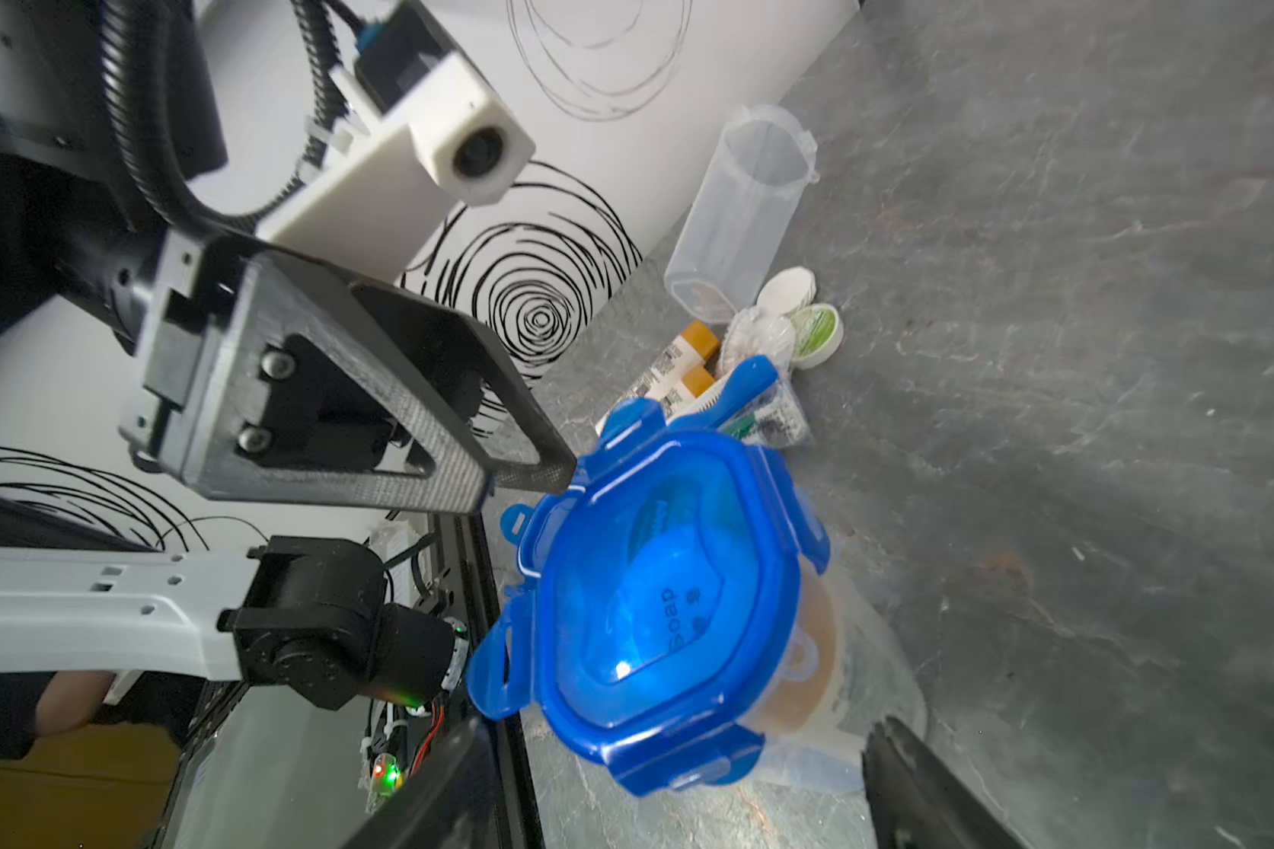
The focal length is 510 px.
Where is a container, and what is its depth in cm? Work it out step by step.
Position in the image: (761, 169)
Edges: (698, 193), (783, 235)
Size in the image = sqrt((783 - 698)^2 + (235 - 193)^2) = 95 px
Real size: about 7.5 cm
Depth = focal length * real size / size in the image = 510 * 7.5 / 95 = 40.3 cm
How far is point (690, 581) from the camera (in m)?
0.126
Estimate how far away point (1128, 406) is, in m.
0.218
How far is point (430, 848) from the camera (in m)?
0.073
